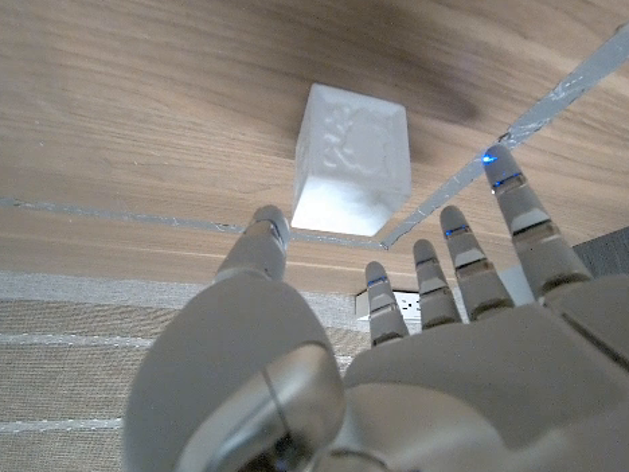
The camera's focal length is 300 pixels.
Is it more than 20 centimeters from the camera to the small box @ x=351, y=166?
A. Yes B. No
B
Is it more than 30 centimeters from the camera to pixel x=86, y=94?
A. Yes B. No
B
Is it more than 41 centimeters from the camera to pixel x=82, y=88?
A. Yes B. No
B
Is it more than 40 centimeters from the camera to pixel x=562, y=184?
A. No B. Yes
A
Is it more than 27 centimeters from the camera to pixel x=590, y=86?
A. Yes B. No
B
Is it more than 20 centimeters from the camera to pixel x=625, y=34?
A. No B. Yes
A
